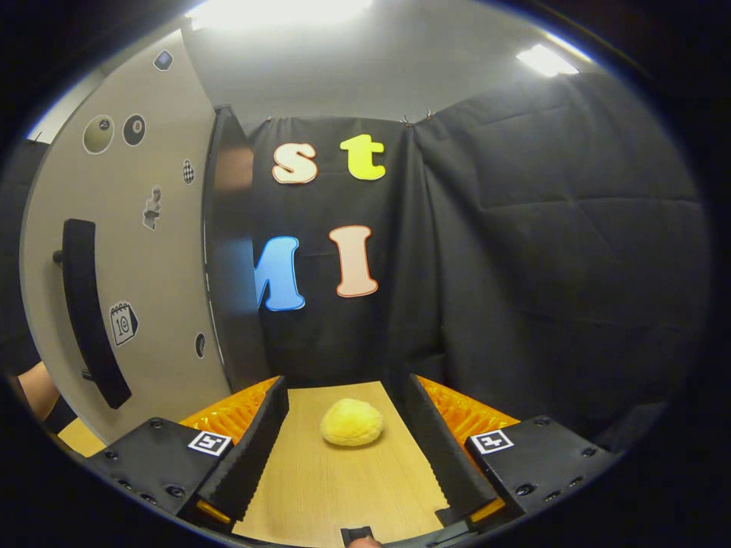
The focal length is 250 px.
<question>Quick one: the spot at column 292, row 456 or the spot at column 554, row 283, which is farther out from the camera?
a) the spot at column 292, row 456 b) the spot at column 554, row 283</question>
<answer>b</answer>
<question>How far does the camera sit from the spot at column 488, row 293?
a) 70 cm b) 36 cm c) 18 cm d) 9 cm</question>
<answer>a</answer>
<question>Work out how far the spot at column 349, row 284 is from the camera's viewpoint.
a) 89 cm b) 45 cm</question>
<answer>a</answer>
<question>depth from camera for the spot at column 505, row 209
a) 204 cm b) 137 cm c) 62 cm d) 92 cm</question>
<answer>c</answer>
